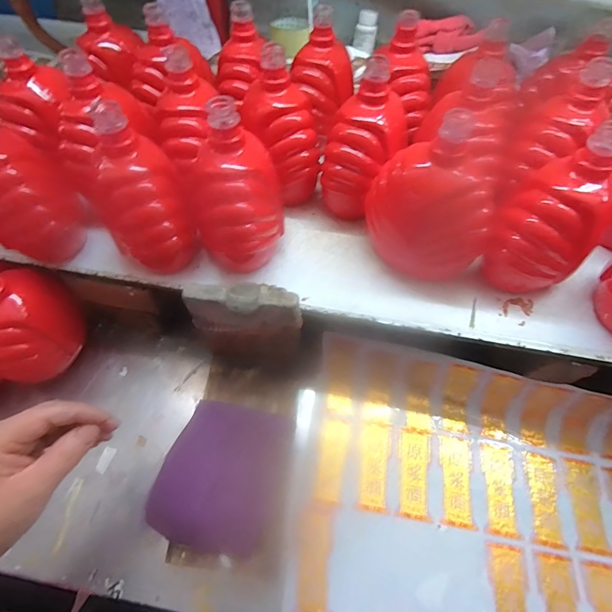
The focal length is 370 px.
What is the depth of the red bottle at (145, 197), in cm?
37.6
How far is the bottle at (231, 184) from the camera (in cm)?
38.4
